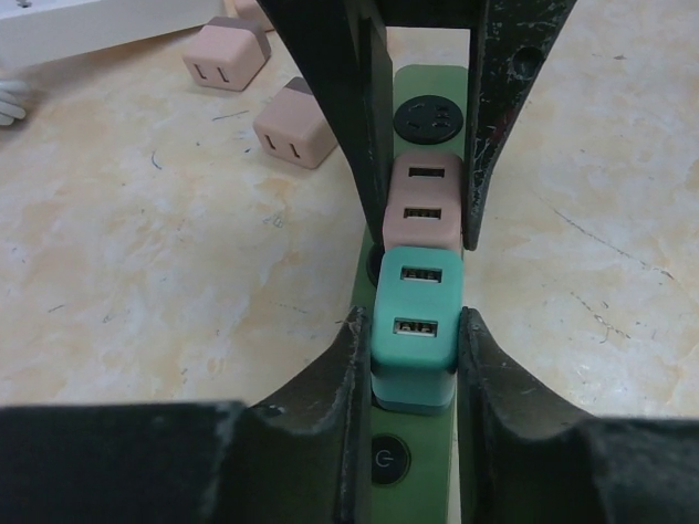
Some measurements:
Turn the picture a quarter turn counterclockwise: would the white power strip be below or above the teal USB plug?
below
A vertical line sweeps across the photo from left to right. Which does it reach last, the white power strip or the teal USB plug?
the teal USB plug
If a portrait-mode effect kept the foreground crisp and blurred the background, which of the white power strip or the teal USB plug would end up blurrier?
the white power strip
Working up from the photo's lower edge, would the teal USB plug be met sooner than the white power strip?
yes
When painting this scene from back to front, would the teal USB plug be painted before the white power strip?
no
